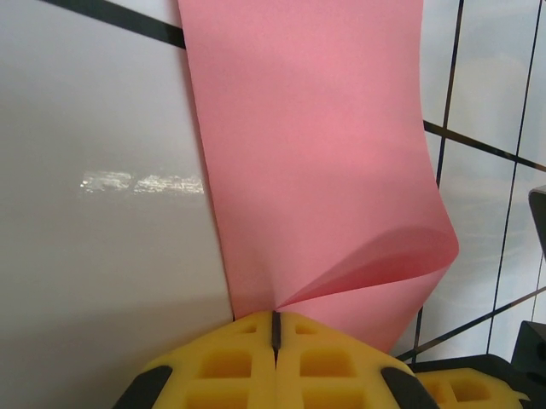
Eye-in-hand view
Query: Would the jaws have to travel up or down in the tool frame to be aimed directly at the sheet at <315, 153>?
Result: up
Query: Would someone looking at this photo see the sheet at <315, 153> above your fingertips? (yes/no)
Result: yes
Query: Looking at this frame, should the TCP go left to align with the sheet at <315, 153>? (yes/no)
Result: no
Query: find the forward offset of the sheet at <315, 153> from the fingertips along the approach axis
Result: approx. 3 cm
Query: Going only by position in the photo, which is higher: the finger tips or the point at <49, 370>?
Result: the finger tips
